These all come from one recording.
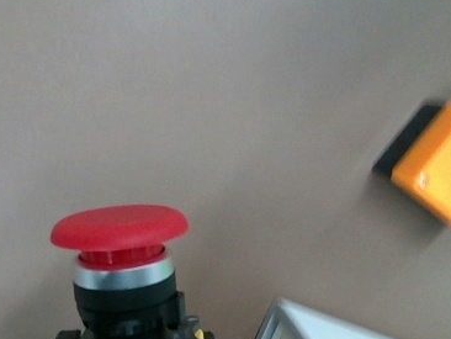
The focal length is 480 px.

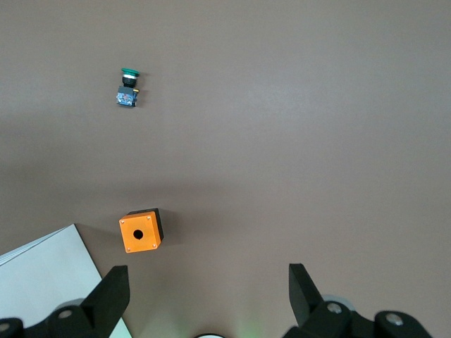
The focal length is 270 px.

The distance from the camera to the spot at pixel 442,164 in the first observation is 0.363m.
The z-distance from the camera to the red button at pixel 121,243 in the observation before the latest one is 0.129m.
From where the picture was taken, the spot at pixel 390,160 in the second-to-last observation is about 0.411m away.
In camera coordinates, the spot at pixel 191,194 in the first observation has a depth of 0.400m.
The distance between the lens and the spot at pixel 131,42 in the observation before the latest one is 0.368m.
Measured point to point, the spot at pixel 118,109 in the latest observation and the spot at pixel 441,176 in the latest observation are 0.769m apart.
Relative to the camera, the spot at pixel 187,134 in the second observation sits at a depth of 0.632m.
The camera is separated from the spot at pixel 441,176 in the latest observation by 0.631m.
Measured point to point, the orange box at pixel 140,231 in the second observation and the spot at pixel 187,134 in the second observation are 0.245m apart.
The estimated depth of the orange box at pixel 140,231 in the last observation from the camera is 0.611m.
